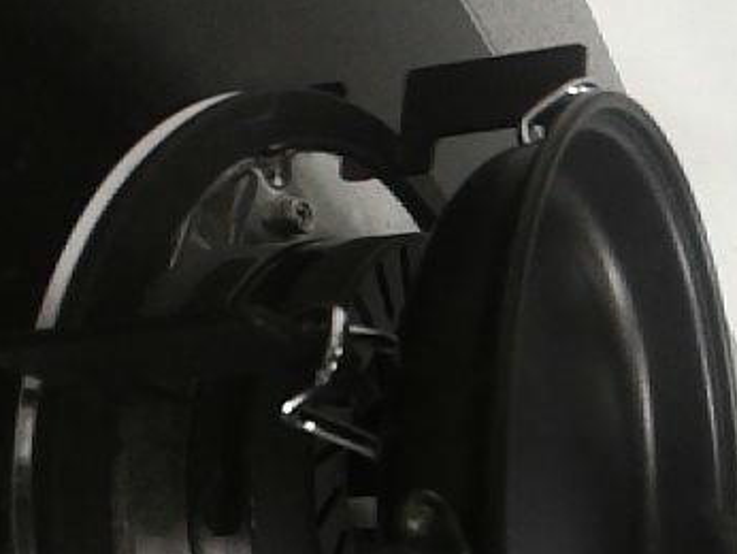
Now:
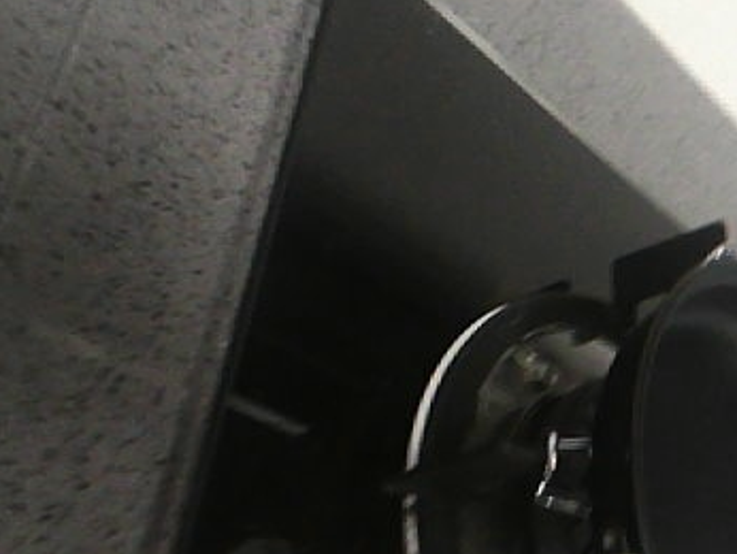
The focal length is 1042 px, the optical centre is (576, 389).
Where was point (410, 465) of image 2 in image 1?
[43, 324]
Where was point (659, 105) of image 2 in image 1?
out of view
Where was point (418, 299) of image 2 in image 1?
[106, 36]
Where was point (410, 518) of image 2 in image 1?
[25, 411]
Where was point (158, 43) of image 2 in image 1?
out of view
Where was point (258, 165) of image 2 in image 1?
out of view
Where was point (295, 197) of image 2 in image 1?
out of view
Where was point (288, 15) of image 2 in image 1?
out of view
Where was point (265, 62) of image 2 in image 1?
out of view
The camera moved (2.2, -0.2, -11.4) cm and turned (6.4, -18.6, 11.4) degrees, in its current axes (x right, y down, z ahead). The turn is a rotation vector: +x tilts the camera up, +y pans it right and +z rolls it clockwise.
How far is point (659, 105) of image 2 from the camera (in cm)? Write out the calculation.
In image 1: out of view, so can't triangulate
Depth ≈ 50.9 cm
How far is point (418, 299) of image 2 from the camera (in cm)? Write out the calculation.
In image 1: (106, 36)
Lens distortion: small
With the camera's turn undone = (106, 36) rotated by (-6.4, 18.6, -11.4) degrees = (436, 243)
Shift in y = 243 - 299 = -56 px
Pixels from centre = 243 - 389 = -146 px
Depth = (focal length * move down - pixels from centre * move ahead) / shift = (1042 * (-0.2) - (-146) * (-11.4)) / (-56) = (-208.4 - 1664.4) / (-56) = -1872.8 / (-56) = 33.4 cm
